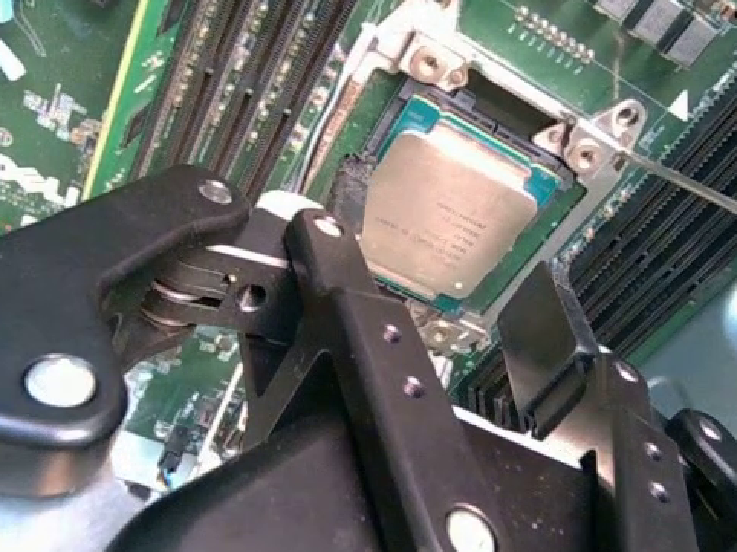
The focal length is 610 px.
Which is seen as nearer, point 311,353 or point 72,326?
point 72,326

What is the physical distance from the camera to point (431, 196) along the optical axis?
15.6 centimetres

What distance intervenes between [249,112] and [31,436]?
11.2cm

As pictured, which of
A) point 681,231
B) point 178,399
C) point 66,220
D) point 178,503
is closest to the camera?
point 178,503

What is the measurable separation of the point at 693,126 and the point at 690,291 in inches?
2.04

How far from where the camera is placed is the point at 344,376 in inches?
3.10

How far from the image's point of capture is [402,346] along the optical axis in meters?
0.081

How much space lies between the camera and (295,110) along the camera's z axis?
0.152 m

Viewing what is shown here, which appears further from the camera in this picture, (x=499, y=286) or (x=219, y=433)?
(x=219, y=433)

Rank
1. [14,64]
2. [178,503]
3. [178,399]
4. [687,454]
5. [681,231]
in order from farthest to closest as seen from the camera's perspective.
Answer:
[178,399]
[681,231]
[14,64]
[687,454]
[178,503]

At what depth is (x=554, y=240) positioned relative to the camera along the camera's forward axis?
6.72 inches

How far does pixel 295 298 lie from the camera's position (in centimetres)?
10.6

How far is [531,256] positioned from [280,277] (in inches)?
3.76

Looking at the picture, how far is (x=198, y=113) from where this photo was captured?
0.153m

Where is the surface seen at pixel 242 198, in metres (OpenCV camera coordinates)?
(-0.022, -0.014, 0.106)

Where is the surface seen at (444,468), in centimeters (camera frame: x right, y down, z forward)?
(0.8, 2.1, 6.6)

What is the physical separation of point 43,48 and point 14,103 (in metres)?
0.018

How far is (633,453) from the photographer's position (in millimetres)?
88

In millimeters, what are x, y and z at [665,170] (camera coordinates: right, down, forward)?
(68, -24, 134)

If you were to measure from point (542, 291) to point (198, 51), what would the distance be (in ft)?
0.325

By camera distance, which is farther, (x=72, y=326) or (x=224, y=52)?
(x=224, y=52)

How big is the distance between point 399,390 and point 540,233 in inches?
4.36

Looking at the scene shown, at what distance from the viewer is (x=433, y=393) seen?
7.6 cm
